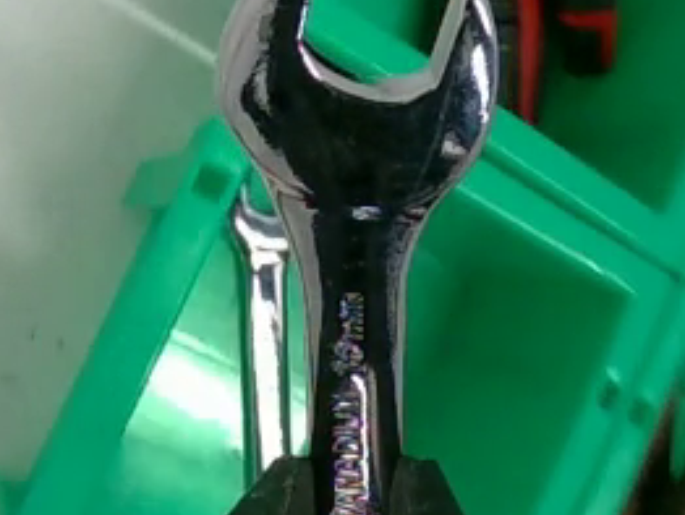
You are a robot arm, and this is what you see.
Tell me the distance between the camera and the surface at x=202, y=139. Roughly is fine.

~21 cm.

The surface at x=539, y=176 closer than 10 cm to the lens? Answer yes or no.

No.

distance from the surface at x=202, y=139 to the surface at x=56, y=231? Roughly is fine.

~8 cm.

